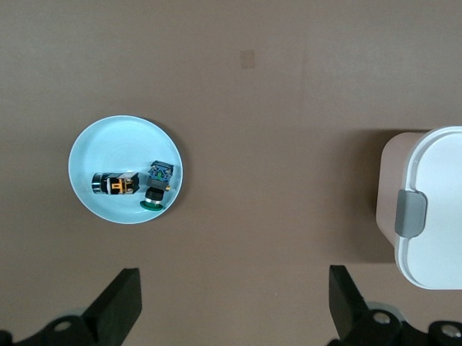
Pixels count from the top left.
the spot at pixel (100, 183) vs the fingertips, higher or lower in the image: higher
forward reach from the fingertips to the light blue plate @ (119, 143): 15 inches
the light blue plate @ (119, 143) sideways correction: left by 9 inches
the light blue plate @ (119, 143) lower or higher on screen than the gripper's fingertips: higher
